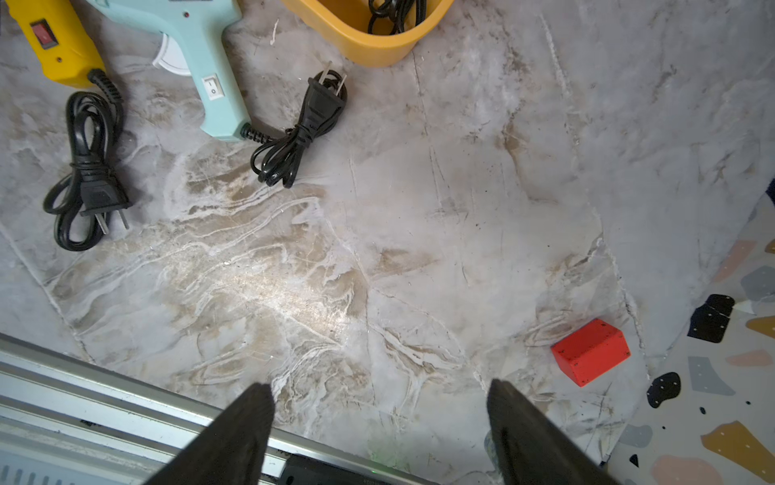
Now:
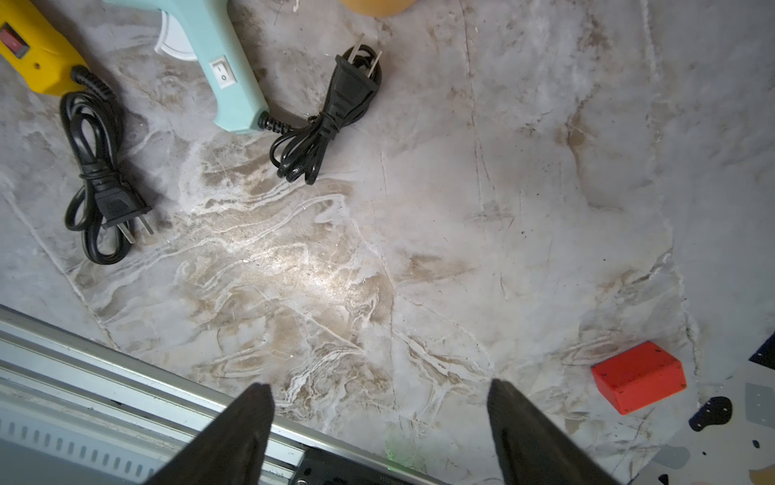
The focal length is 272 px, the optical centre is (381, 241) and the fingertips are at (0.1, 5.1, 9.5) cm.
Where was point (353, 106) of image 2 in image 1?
[325, 119]
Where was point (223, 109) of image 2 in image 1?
[210, 117]
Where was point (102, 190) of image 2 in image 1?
[89, 181]
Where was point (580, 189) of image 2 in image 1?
[520, 185]
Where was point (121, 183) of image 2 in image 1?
[108, 177]
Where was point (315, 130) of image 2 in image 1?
[292, 140]
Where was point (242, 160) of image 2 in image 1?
[225, 169]
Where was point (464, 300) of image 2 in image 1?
[431, 289]
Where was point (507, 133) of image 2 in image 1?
[455, 140]
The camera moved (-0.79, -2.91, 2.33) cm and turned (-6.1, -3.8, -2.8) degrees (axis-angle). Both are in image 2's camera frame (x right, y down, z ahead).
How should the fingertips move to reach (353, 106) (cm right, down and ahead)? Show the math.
In image 1: (325, 119)
Lens distortion: small
Without the rotation = (325, 119) rotated by (6.1, 3.8, 2.8) degrees = (348, 82)
Parallax in y = 82 − 106 = -24 px
Pixels from centre = 82 − 241 = -159 px
Depth = (focal length × move down − pixels from centre × move ahead) ÷ parallax = (272 × (-2.91) − (-159) × 2.33) ÷ (-24) = (-791.52 − (-370.47)) ÷ (-24) = -421.05 ÷ (-24) = 17.5 cm
Right of the camera ≈ -1.8 cm
Down from the camera ≈ -8.1 cm
Offset = (right, down, depth) − fingertips = (-1.8, -8.1, 17.5) − (0.1, 5.1, 9.5) = (-1.9, -13.2, 8.0) cm
Between the fingers? no
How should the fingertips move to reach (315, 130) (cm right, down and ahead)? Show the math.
In image 1: (292, 140)
Lens distortion: small
Without the rotation = (292, 140) rotated by (6.1, 3.8, 2.8) degrees = (314, 104)
Parallax in y = 104 − 130 = -26 px
Pixels from centre = 104 − 241 = -137 px
Depth = (focal length × move down − pixels from centre × move ahead) ÷ parallax = (272 × (-2.91) − (-137) × 2.33) ÷ (-26) = (-791.52 − (-319.21)) ÷ (-26) = -472.31 ÷ (-26) = 18.2 cm
Right of the camera ≈ -4.5 cm
Down from the camera ≈ -6.9 cm
Offset = (right, down, depth) − fingertips = (-4.5, -6.9, 18.2) − (0.1, 5.1, 9.5) = (-4.6, -12.0, 8.7) cm
Between the fingers? no
